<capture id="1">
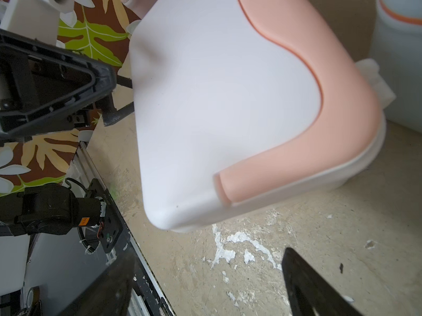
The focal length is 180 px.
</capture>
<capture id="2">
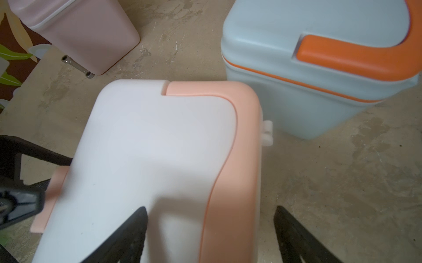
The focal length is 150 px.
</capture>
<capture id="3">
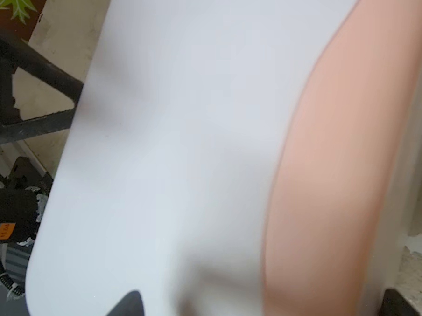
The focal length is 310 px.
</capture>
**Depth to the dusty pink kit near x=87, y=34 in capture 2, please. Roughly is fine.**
301 millimetres.

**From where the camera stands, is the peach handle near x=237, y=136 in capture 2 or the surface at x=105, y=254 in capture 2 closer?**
The surface at x=105, y=254 in capture 2.

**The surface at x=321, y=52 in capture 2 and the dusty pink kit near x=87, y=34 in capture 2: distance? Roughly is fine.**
405 millimetres.

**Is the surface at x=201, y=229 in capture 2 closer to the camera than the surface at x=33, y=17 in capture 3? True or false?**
True.

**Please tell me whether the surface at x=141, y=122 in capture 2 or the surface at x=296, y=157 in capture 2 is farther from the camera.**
The surface at x=296, y=157 in capture 2.

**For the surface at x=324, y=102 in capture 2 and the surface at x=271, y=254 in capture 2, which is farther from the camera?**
The surface at x=271, y=254 in capture 2.

